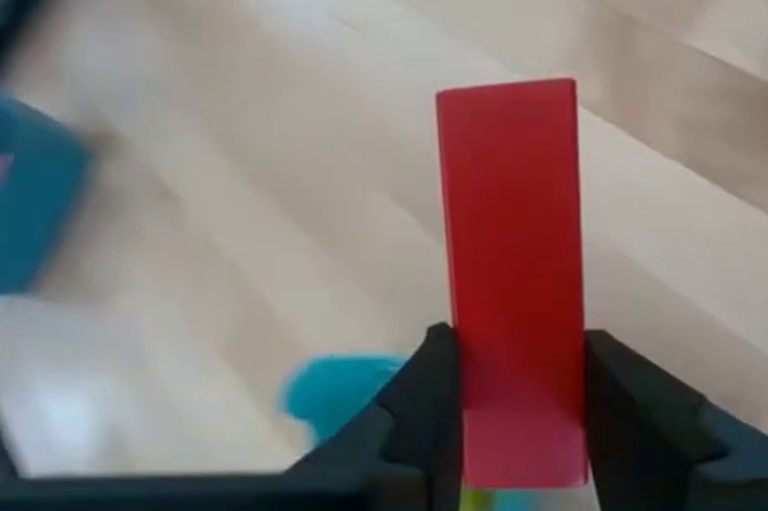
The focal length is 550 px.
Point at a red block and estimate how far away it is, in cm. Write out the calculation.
Location: (510, 174)
Endpoints: (505, 85), (533, 488)
Span in the image = sqrt((533 - 505)**2 + (488 - 85)**2) = 404 px
True span ~ 7.3 cm
Depth = focal length * true span / span in the image = 550 * 7.3 / 404 = 9.9 cm
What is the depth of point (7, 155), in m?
0.370
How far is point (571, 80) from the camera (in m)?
0.092
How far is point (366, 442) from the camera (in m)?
0.064
